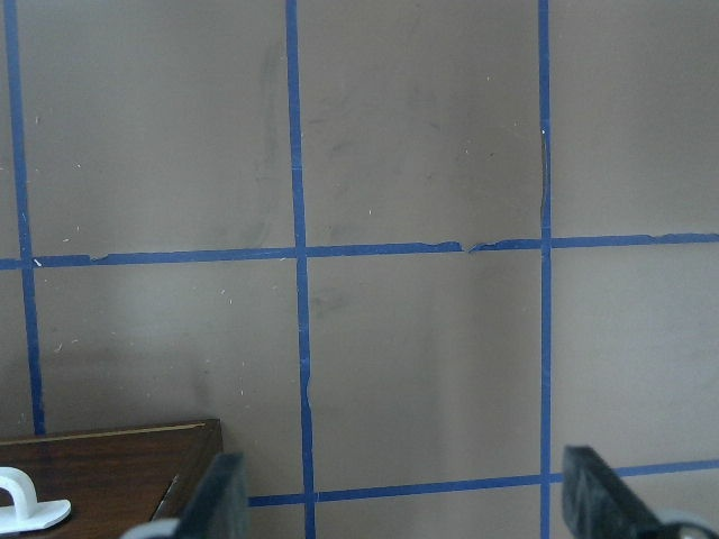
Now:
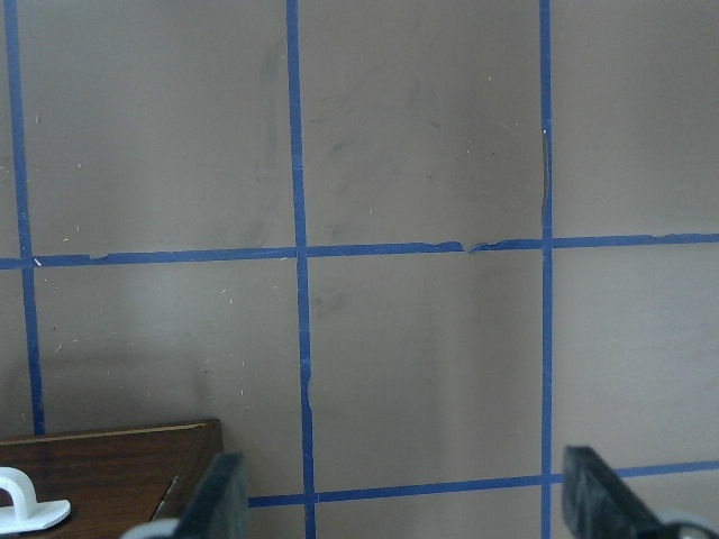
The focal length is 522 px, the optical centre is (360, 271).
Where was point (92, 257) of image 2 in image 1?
[92, 258]
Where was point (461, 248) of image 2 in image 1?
[460, 248]
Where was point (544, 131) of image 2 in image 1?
[543, 132]
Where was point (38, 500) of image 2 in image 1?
[39, 499]
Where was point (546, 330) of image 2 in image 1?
[545, 330]
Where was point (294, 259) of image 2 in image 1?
[294, 260]
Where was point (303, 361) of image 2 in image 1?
[303, 360]
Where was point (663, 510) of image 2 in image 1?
[663, 510]
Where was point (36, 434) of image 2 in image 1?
[36, 433]
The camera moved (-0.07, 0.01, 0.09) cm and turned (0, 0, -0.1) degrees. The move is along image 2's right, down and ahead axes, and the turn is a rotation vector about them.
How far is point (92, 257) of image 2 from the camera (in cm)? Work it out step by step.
Match in image 1: (92, 258)
Lens distortion: small
Without the rotation = (92, 258) rotated by (0, 0, 0.1) degrees = (92, 258)
Parallax in y = 258 − 257 = 1 px, too small to triangulate
Depth by eye ≈ 46.9 cm
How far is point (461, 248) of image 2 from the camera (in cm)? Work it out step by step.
Match in image 1: (460, 248)
Lens distortion: small
Without the rotation = (460, 248) rotated by (0, 0, 0.1) degrees = (460, 248)
Parallax in x = 460 − 461 = -1 px, too small to triangulate
Depth by eye ≈ 50.1 cm
